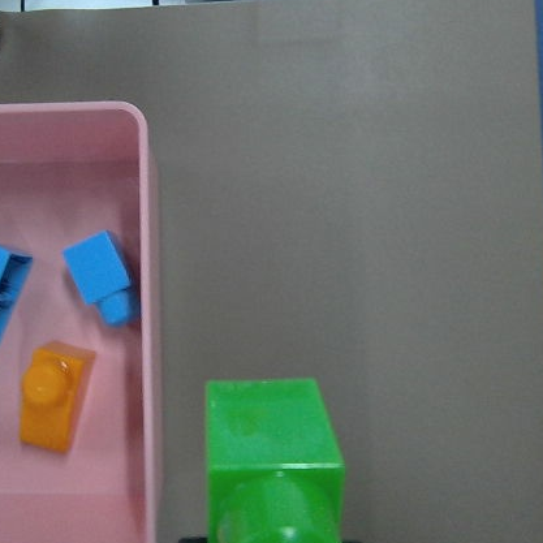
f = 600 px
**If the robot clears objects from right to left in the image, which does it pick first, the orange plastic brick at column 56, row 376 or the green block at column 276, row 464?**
the green block

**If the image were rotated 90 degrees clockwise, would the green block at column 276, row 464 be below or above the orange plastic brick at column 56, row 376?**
below

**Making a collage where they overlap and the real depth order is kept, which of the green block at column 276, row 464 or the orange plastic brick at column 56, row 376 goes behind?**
the orange plastic brick

